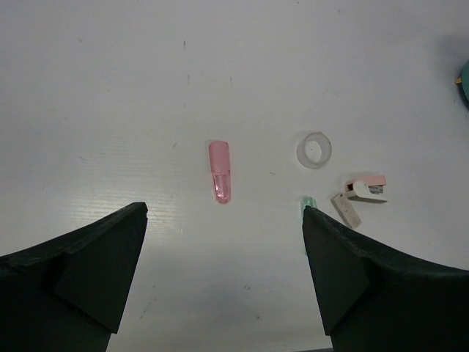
From this vantage point, how far off is the short pink stub located at (218, 152)?
a. 39.1 centimeters
b. 55.7 centimeters
a
Is the short pink stub located at (218, 152) on the left or right of the gripper as seen in the photo?
a. right
b. left
b
